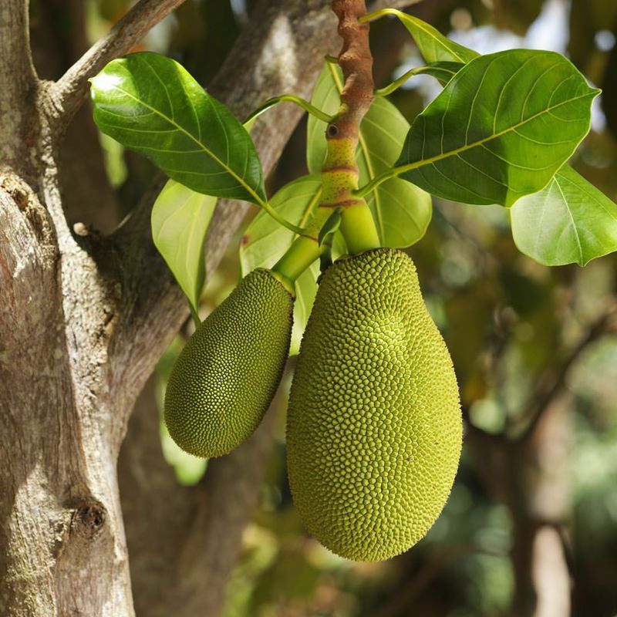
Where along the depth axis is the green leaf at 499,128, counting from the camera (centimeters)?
88.4 cm.
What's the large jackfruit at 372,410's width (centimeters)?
11.6 cm.
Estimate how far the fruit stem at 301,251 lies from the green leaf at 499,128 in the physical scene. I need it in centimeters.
18.4 cm.
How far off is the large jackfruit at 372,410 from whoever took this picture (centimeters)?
87.6 cm.
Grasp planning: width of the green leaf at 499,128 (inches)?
3.8 in.
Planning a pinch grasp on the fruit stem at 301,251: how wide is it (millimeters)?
21 mm.
